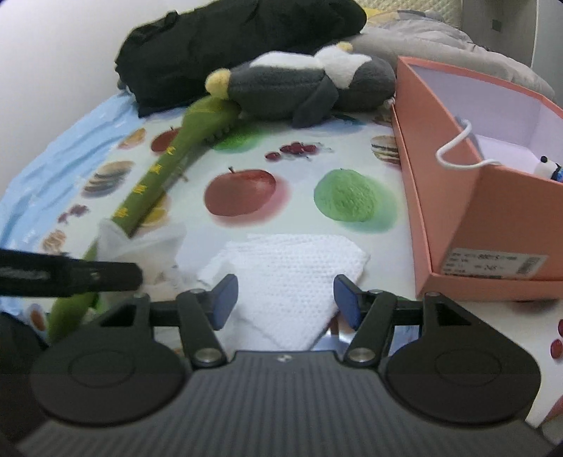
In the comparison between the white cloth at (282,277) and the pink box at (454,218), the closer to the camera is the pink box.
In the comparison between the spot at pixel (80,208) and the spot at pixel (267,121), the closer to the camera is the spot at pixel (80,208).
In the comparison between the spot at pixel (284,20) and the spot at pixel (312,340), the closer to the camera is the spot at pixel (312,340).
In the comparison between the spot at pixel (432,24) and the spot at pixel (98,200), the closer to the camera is the spot at pixel (98,200).
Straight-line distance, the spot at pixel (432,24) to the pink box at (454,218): 55.2 inches.
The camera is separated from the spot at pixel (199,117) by 14.4 inches.
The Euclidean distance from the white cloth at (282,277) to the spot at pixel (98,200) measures 12.2 inches.
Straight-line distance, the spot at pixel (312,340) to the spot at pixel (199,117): 13.7 inches.
